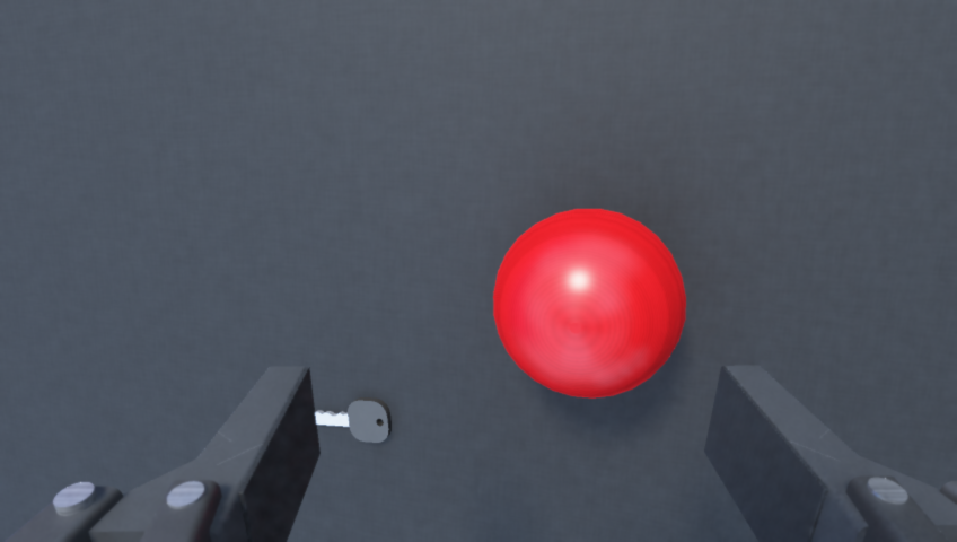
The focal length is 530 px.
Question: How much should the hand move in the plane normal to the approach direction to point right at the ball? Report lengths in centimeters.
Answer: right by 2.6 cm, then up by 0.4 cm

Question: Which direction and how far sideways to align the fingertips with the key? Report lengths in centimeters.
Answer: left by 6.4 cm

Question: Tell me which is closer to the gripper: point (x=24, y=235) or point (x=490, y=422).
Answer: point (x=490, y=422)

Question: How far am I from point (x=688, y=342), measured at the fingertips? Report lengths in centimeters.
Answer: 12.7 cm

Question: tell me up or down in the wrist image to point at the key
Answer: down

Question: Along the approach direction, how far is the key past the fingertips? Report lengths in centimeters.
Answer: 12.3 cm

